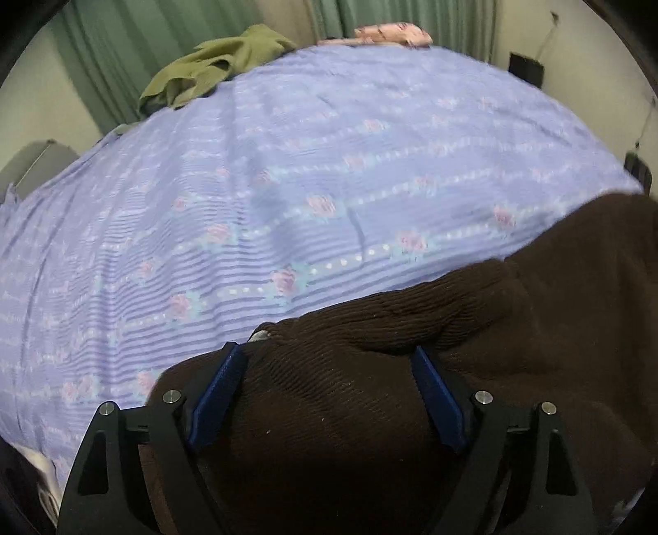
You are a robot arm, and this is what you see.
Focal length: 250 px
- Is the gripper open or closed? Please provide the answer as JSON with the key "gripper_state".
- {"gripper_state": "open"}
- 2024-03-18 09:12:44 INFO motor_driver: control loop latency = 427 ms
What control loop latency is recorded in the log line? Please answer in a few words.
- 427 ms
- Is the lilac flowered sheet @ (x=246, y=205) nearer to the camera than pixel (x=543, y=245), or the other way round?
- Pixel (x=543, y=245), I think.
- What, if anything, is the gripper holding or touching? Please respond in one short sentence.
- The gripper is touching a dark brown ribbed fabric item.
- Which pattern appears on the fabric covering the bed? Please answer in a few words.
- Stripes with small pink flowers
